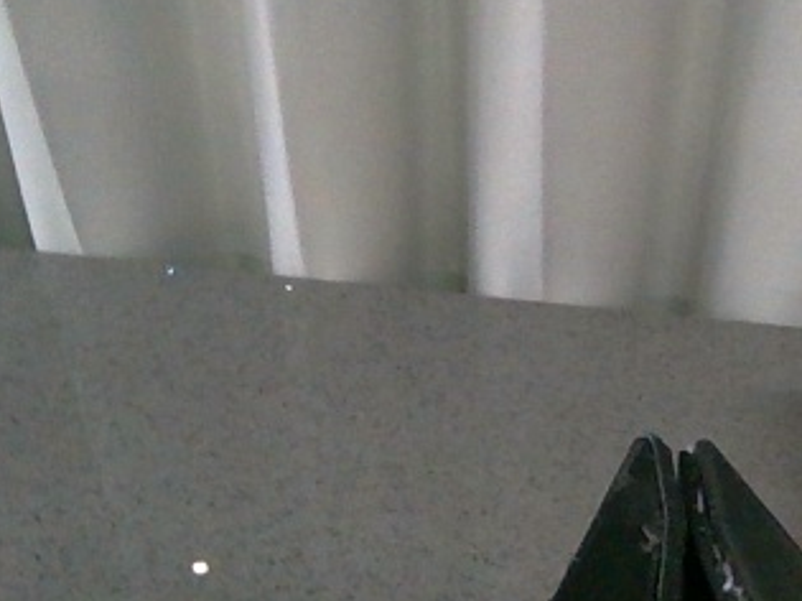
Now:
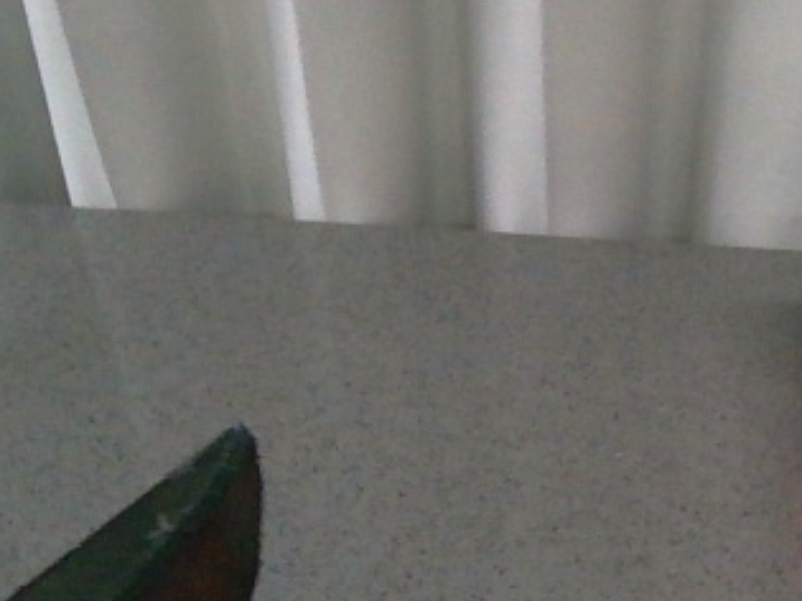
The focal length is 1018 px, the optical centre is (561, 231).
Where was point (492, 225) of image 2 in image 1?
[484, 288]
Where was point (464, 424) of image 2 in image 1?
[443, 536]
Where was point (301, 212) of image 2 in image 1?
[280, 265]
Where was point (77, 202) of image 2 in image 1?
[41, 246]
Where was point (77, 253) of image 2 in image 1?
[36, 306]
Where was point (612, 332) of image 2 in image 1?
[607, 424]
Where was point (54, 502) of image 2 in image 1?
out of view
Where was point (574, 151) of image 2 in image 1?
[573, 217]
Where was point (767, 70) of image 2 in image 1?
[785, 140]
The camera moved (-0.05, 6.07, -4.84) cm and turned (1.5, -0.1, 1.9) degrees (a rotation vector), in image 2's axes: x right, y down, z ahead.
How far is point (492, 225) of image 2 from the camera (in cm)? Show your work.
Match in image 1: (484, 288)
Lens distortion: small
Without the rotation = (484, 288) rotated by (-1.5, 0.1, -1.9) degrees = (488, 317)
Shift in y = 317 − 225 = 92 px
Pixels from centre = 317 − 231 = 86 px
Depth = (focal length × move down − pixels from centre × move ahead) / shift = (1018 × 6.07 − 86 × (-4.84)) / 92 = (6179.26 − (-416.24)) / 92 = 6595.5 / 92 = 71.7 cm
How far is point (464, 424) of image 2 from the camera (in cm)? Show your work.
Match in image 1: (443, 536)
Lens distortion: small
Without the rotation = (443, 536) rotated by (-1.5, 0.1, -1.9) degrees = (455, 569)
Shift in y = 569 − 424 = 145 px
Pixels from centre = 569 − 231 = 338 px
Depth = (focal length × move down − pixels from centre × move ahead) / shift = (1018 × 6.07 − 338 × (-4.84)) / 145 = (6179.26 − (-1635.92)) / 145 = 7815.18 / 145 = 53.9 cm
